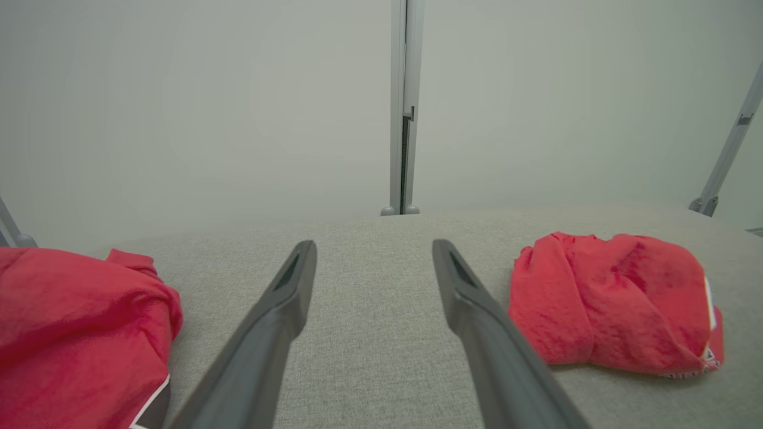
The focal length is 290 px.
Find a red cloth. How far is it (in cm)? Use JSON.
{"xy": [610, 304], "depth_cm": 20.1}
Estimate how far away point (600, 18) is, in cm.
67.2
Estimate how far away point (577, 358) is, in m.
0.208
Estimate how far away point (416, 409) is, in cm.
19.4
